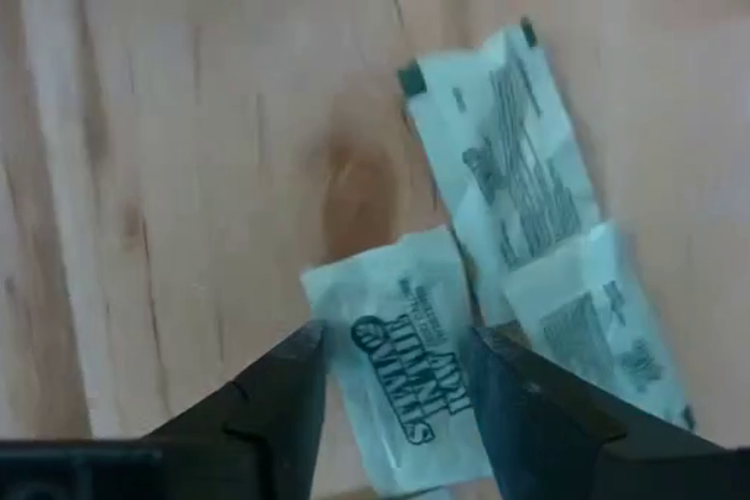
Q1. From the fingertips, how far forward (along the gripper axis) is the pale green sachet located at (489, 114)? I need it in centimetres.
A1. 1.5

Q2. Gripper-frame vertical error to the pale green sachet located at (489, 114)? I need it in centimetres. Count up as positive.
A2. +5.1

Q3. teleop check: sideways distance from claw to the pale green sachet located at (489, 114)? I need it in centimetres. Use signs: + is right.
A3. +1.9

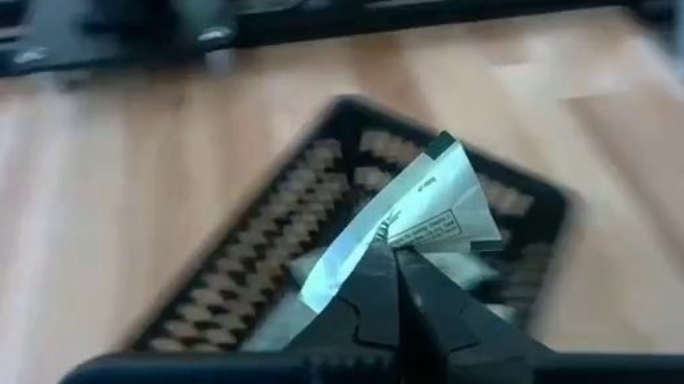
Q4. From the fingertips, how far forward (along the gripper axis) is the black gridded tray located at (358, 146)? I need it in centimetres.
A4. 9.9

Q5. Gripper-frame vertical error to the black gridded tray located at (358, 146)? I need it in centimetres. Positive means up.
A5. +0.7

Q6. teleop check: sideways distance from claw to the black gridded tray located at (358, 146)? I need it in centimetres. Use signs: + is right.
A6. -1.0

